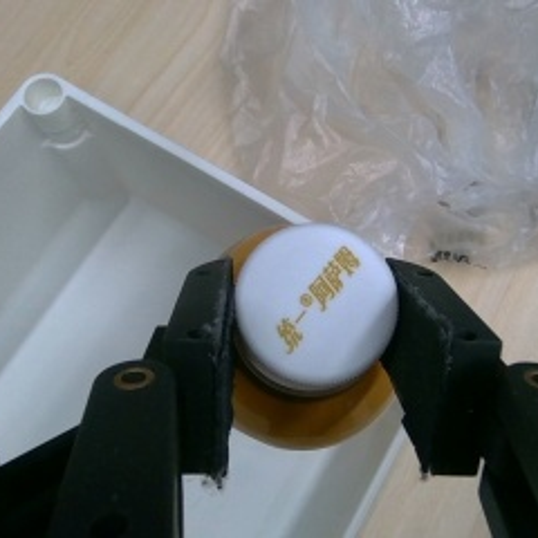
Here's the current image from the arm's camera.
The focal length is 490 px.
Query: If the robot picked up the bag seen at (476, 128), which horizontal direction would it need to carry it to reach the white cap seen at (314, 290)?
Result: left
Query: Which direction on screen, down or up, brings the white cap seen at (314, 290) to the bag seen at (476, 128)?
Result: up
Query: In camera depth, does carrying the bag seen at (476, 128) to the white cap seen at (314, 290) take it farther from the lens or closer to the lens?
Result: closer
